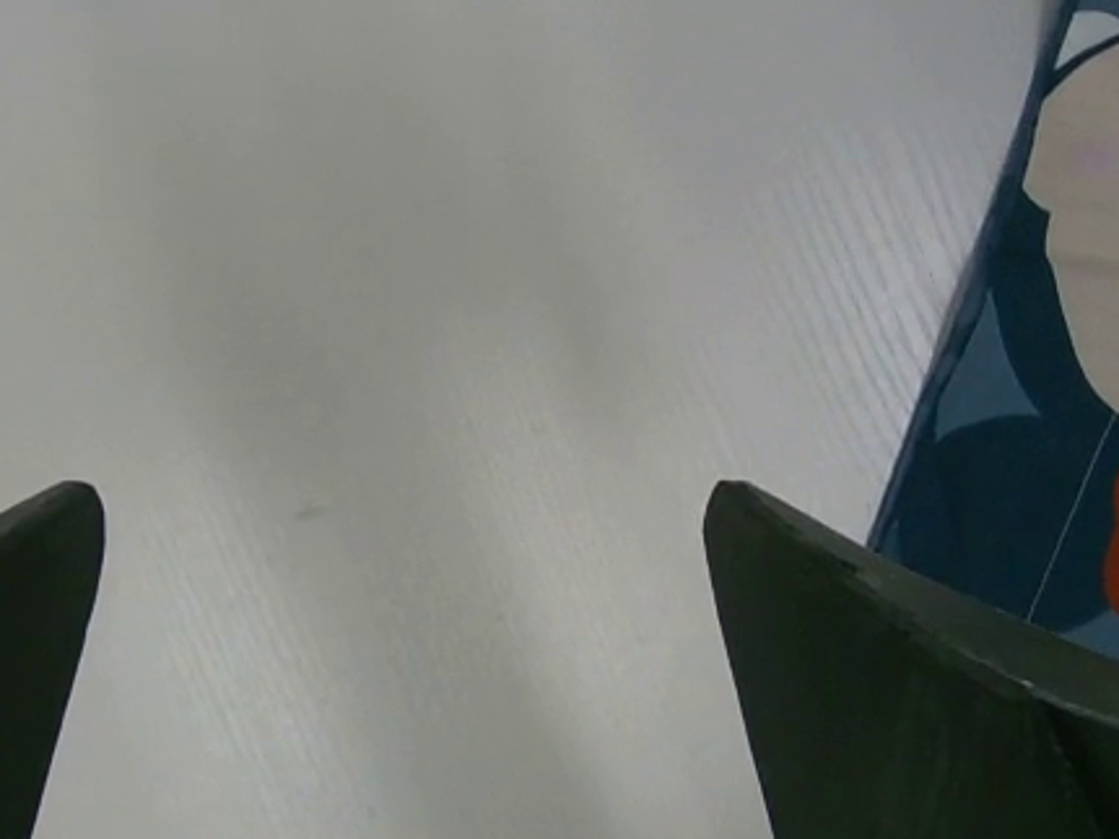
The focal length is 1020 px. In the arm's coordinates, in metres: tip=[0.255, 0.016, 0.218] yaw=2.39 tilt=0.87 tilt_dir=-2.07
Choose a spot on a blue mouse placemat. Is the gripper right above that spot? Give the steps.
Blue mouse placemat: pixel (1076, 481)
Where the gripper would land: (577, 394)
Offset right in the picture ~ 0.152 m
Offset up in the picture ~ -0.024 m
Picture right, in the arm's axes = (cos(yaw), sin(yaw)) = (cos(2.39), sin(2.39)) = (-0.731, 0.683)
Picture up, in the arm's axes = (-sin(yaw), cos(yaw)) = (-0.683, -0.731)
Move = offset right * picture right + offset up * picture up = 0.152 * (-0.731, 0.683) + (-0.024) * (-0.683, -0.731) = (-0.095, 0.121) m
Goal = tip + move = (0.255, 0.016) + (-0.095, 0.121) = (0.160, 0.137) m
Length of the move = sqrt((-0.095)**2 + 0.121**2) = 0.154 m
Lined up (within 0.02 m)? 0.154 >= 0.02, so no
